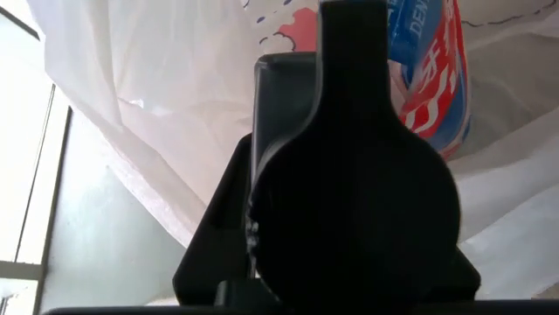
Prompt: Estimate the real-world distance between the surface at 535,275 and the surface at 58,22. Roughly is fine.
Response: 211 mm

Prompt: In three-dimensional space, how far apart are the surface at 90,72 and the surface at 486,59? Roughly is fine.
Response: 258 mm

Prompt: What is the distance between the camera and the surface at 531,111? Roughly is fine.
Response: 188 mm

